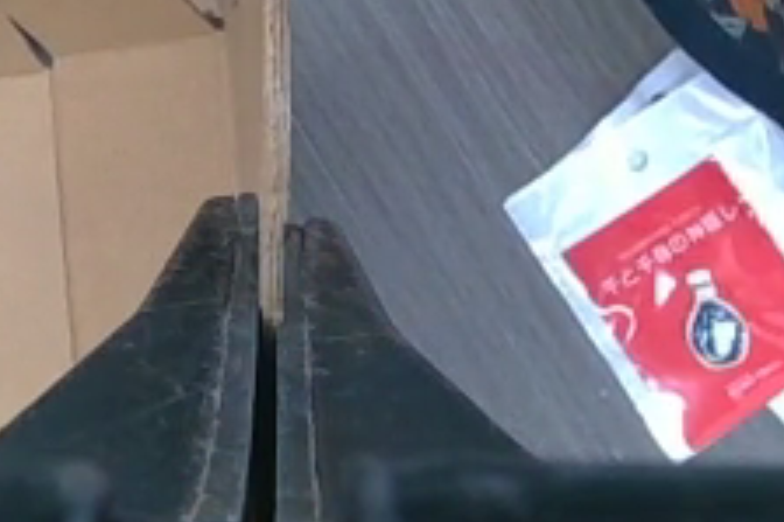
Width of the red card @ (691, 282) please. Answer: 0.066m.
